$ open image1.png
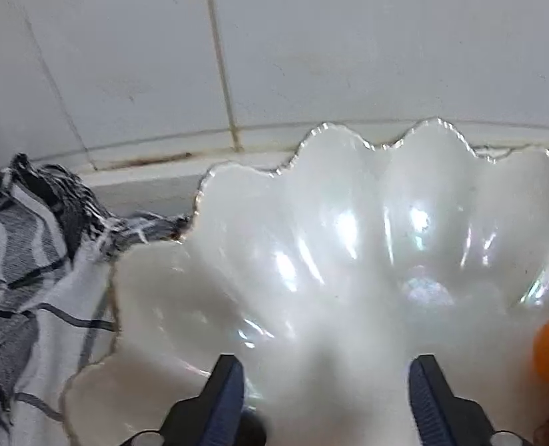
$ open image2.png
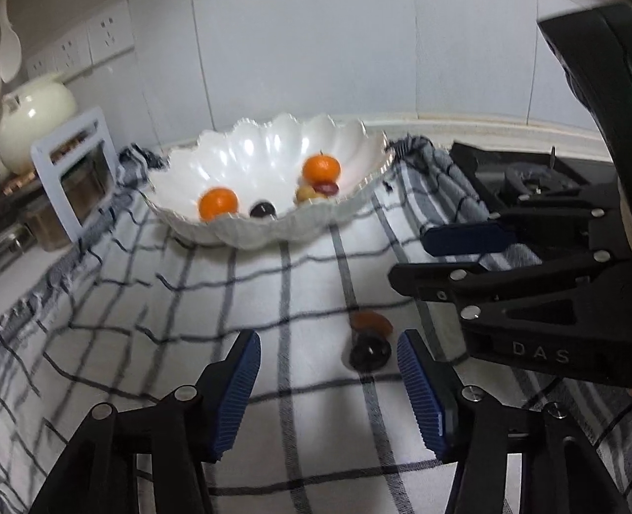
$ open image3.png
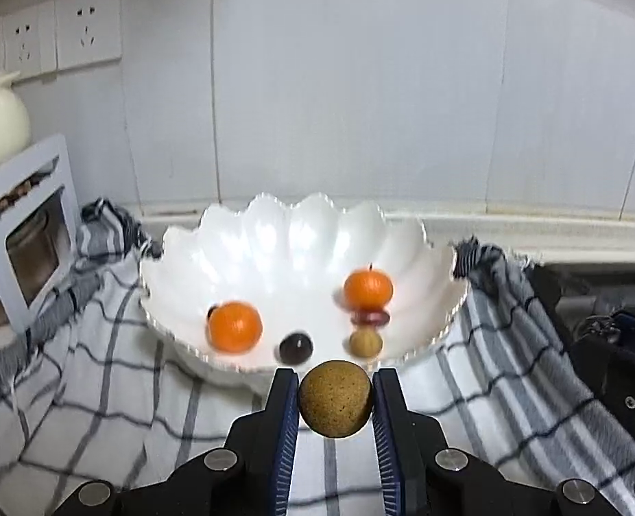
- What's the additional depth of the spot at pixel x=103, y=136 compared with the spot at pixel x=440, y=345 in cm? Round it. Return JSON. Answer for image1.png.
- {"answer_cm": 6}
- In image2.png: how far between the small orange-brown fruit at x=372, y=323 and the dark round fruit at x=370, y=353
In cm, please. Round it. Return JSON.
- {"answer_cm": 3}
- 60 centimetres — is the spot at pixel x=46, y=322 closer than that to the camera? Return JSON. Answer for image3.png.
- {"answer": true}
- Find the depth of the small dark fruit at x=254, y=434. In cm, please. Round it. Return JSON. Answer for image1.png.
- {"answer_cm": 17}
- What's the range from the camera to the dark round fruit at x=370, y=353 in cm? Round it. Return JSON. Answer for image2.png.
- {"answer_cm": 18}
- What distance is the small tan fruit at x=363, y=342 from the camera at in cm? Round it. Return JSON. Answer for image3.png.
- {"answer_cm": 34}
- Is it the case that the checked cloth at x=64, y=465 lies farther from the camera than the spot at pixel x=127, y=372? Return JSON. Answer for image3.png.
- {"answer": false}
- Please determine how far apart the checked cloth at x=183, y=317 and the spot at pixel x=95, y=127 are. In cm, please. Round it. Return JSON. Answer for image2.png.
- {"answer_cm": 38}
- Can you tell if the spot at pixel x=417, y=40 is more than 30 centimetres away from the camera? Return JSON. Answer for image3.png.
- {"answer": true}
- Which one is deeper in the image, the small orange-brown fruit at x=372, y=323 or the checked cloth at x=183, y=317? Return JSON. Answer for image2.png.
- {"answer": "checked cloth"}
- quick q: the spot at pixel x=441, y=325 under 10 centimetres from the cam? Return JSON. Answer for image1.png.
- {"answer": false}
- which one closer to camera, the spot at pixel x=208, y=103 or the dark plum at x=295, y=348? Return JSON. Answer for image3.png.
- {"answer": "dark plum at x=295, y=348"}
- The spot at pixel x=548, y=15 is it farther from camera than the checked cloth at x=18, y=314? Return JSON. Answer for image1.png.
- {"answer": false}
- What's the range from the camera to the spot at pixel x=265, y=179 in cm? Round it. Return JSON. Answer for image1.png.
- {"answer_cm": 21}
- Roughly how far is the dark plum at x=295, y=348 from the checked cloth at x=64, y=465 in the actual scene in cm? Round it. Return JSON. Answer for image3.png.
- {"answer_cm": 21}
